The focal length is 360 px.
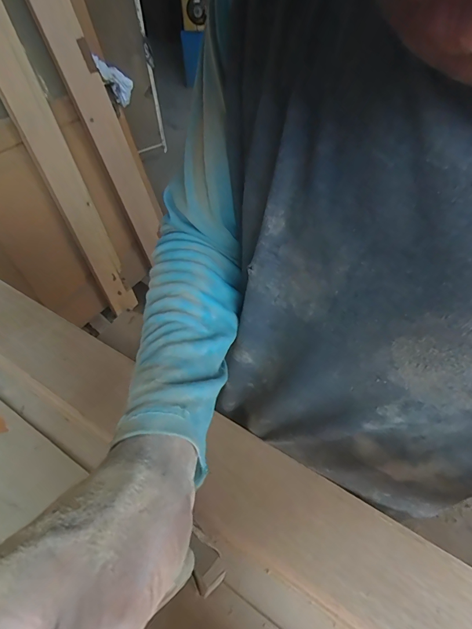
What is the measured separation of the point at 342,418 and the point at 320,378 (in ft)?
0.143

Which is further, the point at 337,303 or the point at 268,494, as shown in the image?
the point at 268,494

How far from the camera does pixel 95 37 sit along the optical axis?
144.8cm

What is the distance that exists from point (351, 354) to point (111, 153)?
5.441ft

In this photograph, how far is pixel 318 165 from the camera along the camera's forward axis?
0.618 feet

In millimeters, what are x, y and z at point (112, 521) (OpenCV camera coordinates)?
(-51, 86, 150)

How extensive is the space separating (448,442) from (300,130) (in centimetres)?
22.6

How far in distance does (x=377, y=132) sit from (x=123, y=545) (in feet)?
0.666

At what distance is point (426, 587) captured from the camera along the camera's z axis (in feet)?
1.104

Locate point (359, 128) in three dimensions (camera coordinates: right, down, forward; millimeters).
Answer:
(56, -84, 163)

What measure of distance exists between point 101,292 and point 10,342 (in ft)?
4.102

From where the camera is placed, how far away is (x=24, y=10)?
49.64 inches

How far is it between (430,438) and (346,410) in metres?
0.060

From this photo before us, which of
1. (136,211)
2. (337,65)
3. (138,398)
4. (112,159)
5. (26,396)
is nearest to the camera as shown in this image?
(337,65)

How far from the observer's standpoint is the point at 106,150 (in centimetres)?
156.9

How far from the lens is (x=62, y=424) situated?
0.462m

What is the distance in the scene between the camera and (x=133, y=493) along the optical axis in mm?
158

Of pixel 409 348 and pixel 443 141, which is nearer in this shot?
pixel 443 141

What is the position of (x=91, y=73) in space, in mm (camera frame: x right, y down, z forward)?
(-555, -930, 1392)

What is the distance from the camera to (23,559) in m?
0.141

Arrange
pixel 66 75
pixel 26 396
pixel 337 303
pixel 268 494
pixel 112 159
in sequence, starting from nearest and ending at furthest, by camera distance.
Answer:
pixel 337 303
pixel 268 494
pixel 26 396
pixel 66 75
pixel 112 159

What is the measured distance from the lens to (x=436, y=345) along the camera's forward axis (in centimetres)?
19.7

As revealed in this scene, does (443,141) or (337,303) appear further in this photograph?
(337,303)
